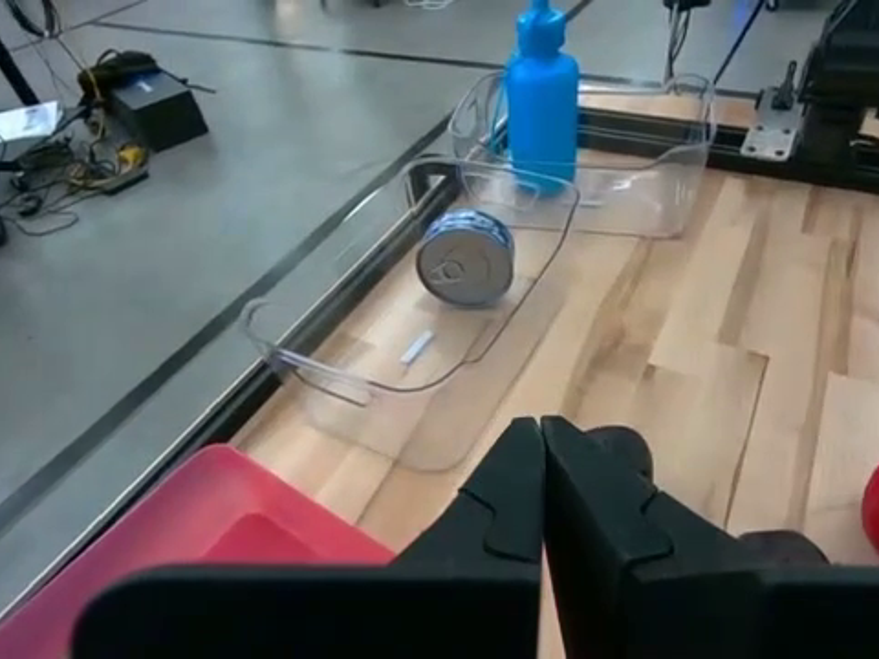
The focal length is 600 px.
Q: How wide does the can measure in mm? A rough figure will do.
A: That'd be about 85mm.
